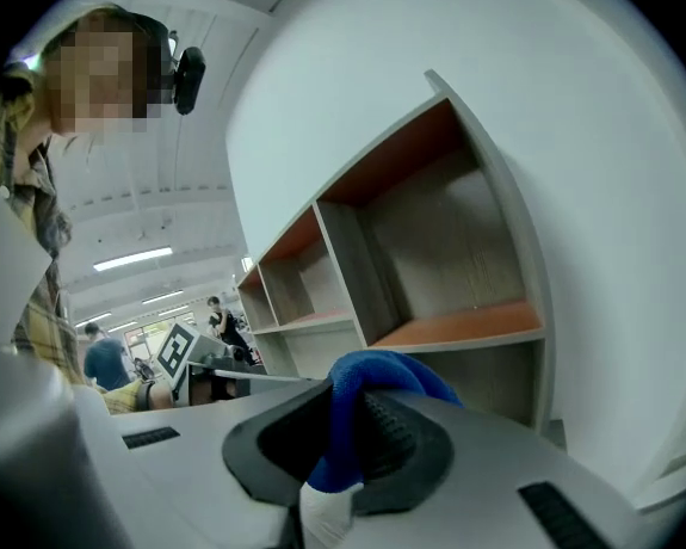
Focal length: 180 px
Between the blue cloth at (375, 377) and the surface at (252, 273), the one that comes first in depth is the blue cloth at (375, 377).
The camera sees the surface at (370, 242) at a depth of 38cm.
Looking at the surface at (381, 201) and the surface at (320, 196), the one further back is the surface at (381, 201).
